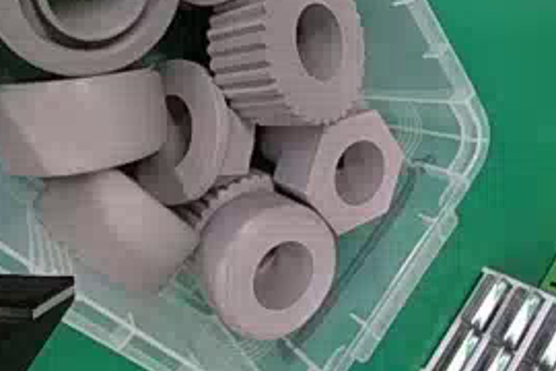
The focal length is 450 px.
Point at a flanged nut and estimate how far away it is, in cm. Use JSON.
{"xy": [359, 178], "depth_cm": 37.0}
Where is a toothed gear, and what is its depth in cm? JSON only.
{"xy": [287, 34], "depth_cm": 26.1}
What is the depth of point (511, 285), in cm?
57.5
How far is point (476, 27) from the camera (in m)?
0.55
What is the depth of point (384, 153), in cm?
34.7
